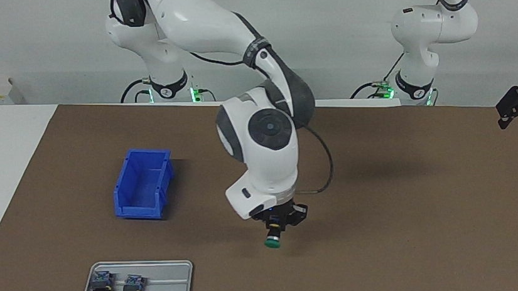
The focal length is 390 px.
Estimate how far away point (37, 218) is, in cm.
99.0
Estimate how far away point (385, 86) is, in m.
1.422
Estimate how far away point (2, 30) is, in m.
1.657
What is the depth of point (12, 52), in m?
1.748
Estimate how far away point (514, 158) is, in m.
1.136
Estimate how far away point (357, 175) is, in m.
1.089
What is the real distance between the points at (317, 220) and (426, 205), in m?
0.296
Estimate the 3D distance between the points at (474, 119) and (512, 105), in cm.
55.2
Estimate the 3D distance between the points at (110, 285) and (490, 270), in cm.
89.0
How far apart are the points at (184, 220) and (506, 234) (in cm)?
82.6
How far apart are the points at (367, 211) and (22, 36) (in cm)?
168.6
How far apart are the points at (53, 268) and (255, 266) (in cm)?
47.5
